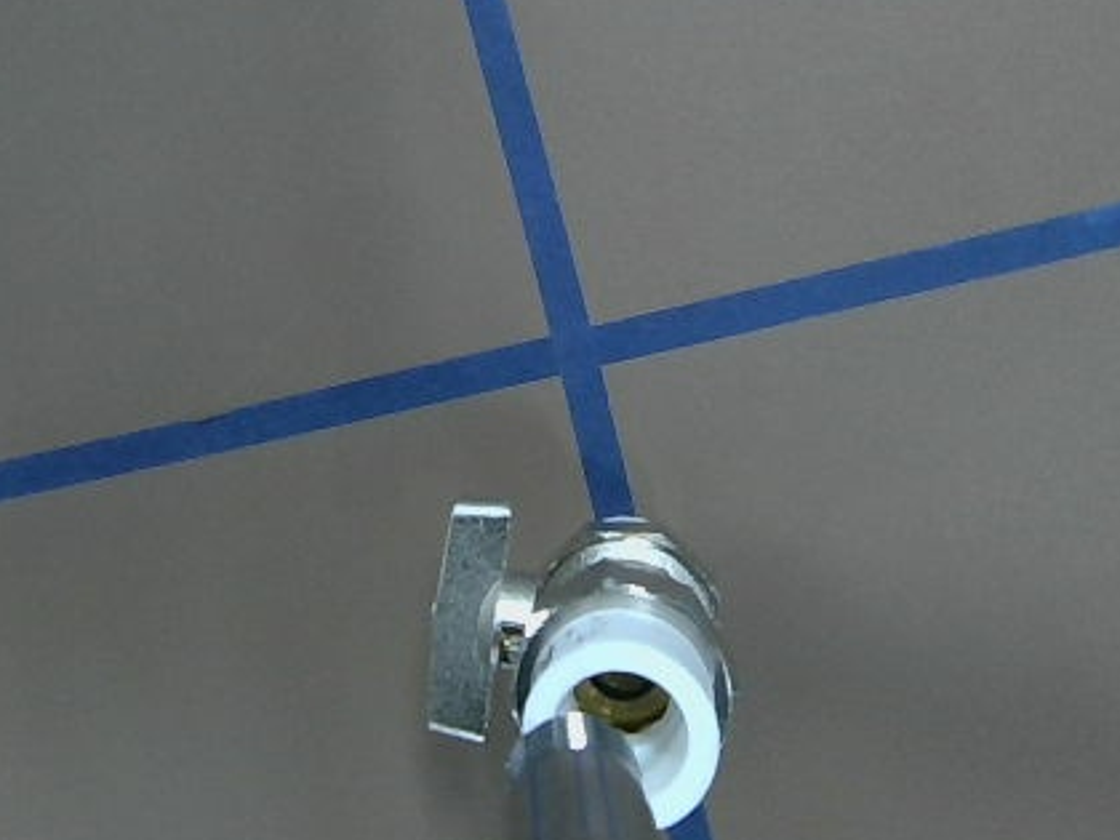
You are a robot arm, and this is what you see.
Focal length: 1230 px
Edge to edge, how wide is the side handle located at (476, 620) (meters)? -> about 0.015 m
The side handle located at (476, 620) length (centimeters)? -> about 4.9 cm
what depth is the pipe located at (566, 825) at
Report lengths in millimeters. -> about 155 mm
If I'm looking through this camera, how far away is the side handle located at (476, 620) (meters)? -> about 0.258 m
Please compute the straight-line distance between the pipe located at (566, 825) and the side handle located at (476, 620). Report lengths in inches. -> about 4.1 in
